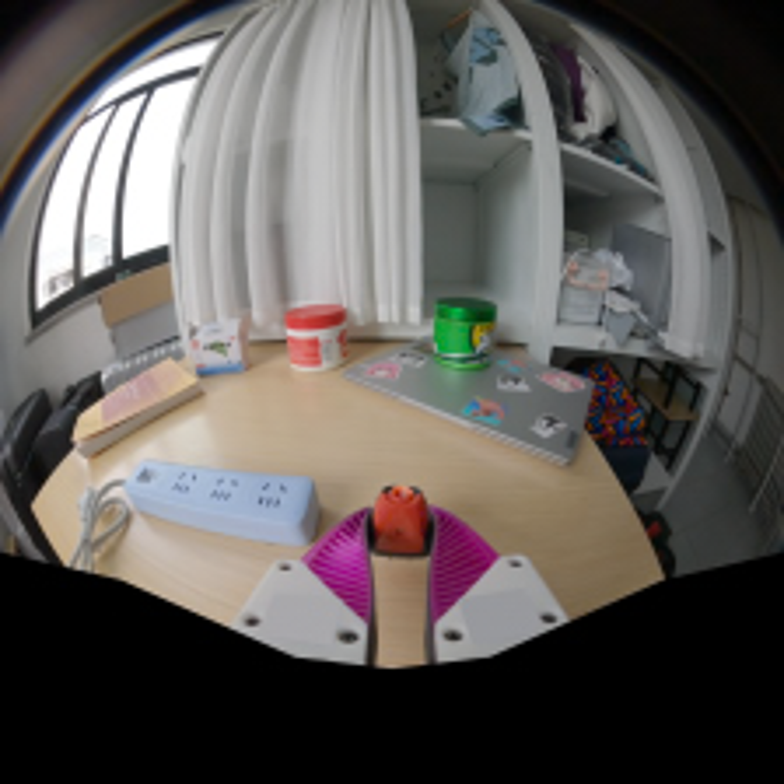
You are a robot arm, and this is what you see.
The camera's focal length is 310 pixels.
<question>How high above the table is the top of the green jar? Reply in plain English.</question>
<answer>Measured up from the table, the highest point of the green jar is at 4.1in.</answer>
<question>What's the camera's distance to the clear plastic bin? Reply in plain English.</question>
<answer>The distance between the lens and the clear plastic bin is 19.8in.</answer>
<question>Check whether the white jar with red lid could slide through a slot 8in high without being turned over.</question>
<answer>yes</answer>
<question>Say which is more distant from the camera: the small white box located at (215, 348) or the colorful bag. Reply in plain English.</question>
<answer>Between the small white box located at (215, 348) and the colorful bag, the more distant from the lens is the colorful bag.</answer>
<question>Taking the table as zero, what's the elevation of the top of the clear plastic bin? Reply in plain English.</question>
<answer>Measured up from the table, the highest point of the clear plastic bin is at 7.4in.</answer>
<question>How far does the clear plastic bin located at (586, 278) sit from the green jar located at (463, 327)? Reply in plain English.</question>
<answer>Straight-line distance, the green jar located at (463, 327) to the clear plastic bin located at (586, 278): 14.0in.</answer>
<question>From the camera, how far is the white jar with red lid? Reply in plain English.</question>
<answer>In this image, the depth of the white jar with red lid is roughly 17.1in.</answer>
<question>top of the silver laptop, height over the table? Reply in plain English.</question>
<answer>Measured up from the table, the highest point of the silver laptop is at 0.8in.</answer>
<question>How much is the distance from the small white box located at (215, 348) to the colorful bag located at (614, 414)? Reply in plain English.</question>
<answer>As the crow flies, the small white box located at (215, 348) to the colorful bag located at (614, 414) is 35.4in.</answer>
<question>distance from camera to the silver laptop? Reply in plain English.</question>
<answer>The camera sees the silver laptop at a depth of 13.5in.</answer>
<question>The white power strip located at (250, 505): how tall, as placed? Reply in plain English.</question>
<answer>As it sits, the white power strip located at (250, 505) is 1.3in tall.</answer>
